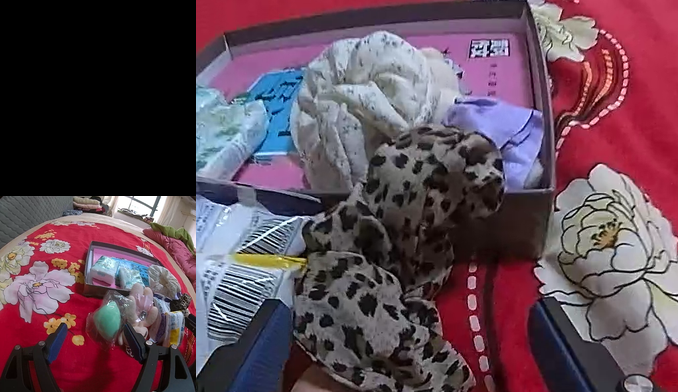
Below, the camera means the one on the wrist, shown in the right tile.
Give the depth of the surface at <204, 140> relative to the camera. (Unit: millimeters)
roughly 224 mm
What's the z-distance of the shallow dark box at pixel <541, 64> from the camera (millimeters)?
roughly 233 mm
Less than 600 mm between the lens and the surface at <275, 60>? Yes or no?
yes
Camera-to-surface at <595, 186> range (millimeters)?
roughly 181 mm
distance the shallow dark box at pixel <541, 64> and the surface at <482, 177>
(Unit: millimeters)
roughly 136 mm
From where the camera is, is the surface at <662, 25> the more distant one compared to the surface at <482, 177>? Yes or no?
yes
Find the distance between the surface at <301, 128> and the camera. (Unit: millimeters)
roughly 219 mm
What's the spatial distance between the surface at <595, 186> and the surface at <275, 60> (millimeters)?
roughly 307 mm
